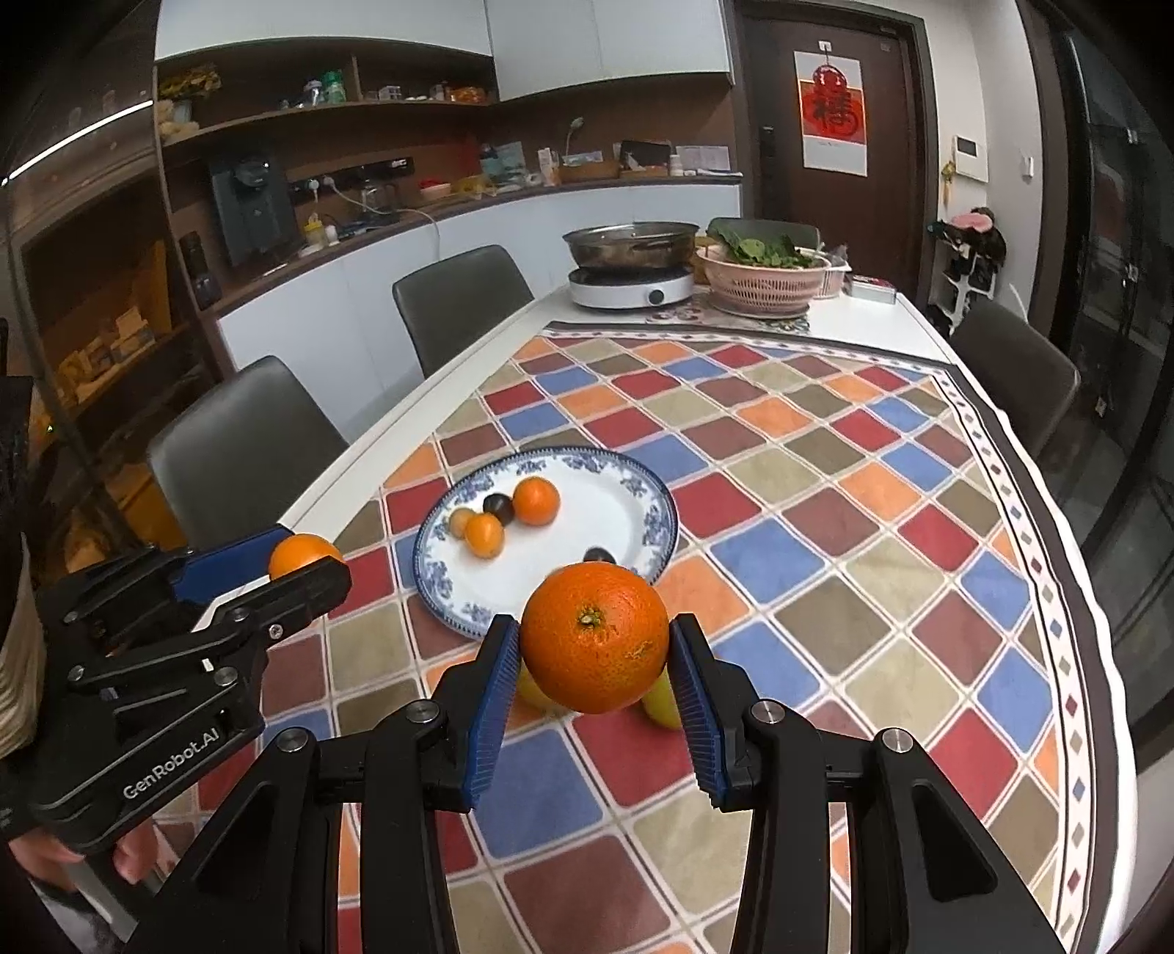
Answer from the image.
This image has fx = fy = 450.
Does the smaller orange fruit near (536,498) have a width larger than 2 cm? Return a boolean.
True
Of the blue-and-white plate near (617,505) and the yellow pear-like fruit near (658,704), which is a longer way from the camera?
The blue-and-white plate.
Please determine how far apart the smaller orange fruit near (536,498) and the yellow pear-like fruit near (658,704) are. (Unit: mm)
196 mm.
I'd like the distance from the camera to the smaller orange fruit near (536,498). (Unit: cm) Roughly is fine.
36 cm.
